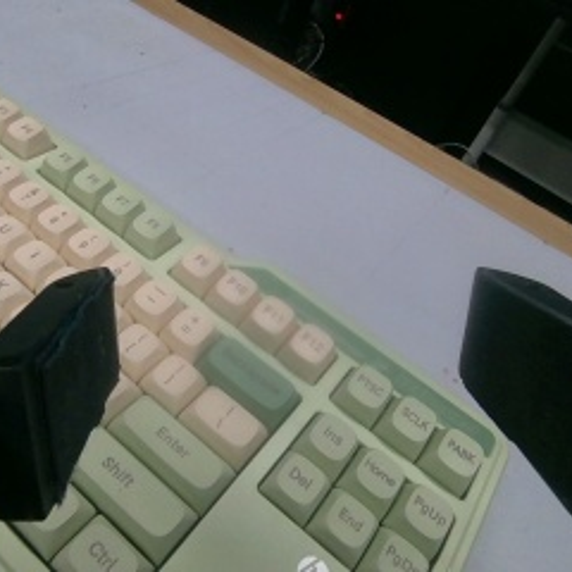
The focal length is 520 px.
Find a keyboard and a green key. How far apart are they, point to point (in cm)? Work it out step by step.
Keyboard: at (282, 456), depth ≈ 17.8 cm
Green key: at (234, 370), depth ≈ 18.7 cm
Difference across the image ≈ 3.3 cm
Depth difference = 18.7 - 17.8 = 0.9 cm
Distance = √(difference across the image² + depth difference²) = √(3.3² + 0.9²) = 3.4 cm
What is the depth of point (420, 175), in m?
0.40
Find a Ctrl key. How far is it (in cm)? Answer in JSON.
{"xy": [101, 539], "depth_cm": 14.3}
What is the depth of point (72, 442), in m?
0.08
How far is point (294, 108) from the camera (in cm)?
42.3
